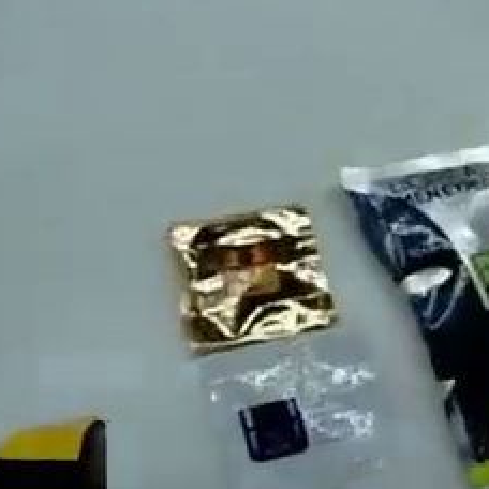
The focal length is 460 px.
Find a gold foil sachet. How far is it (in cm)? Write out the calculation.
Position in the image: (256, 286)
Endpoints: (185, 289), (317, 263)
Span in pixels = sqrt((317 - 185)**2 + (289 - 263)**2) = 135 px
Physical span ~ 5.9 cm
Depth = focal length * physical span / span in pixels = 460 * 5.9 / 135 = 20.1 cm
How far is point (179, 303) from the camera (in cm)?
18.5
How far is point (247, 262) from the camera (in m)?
0.198
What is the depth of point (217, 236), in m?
0.204
